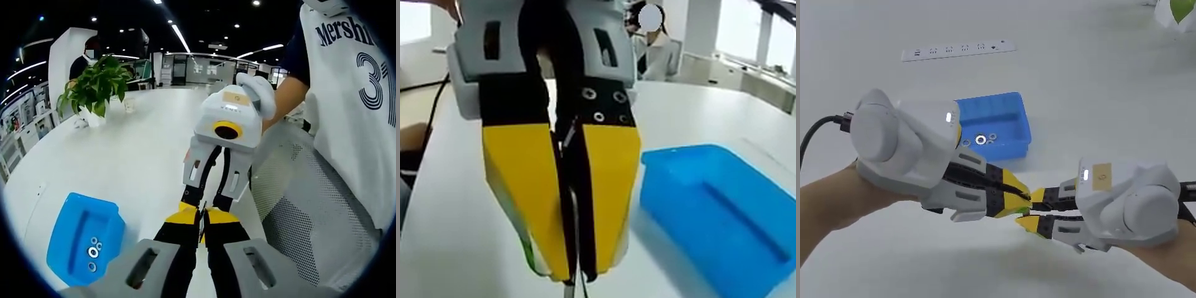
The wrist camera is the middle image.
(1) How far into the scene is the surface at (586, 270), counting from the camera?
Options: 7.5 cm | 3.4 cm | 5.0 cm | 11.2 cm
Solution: 7.5 cm
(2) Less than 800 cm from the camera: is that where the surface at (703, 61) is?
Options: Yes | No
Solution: Yes
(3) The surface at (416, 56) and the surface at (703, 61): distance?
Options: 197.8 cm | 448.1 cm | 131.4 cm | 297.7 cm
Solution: 448.1 cm
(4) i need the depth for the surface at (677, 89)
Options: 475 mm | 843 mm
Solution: 843 mm
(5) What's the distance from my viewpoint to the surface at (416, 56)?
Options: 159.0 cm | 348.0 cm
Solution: 348.0 cm
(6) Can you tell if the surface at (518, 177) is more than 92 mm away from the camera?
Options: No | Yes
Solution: No
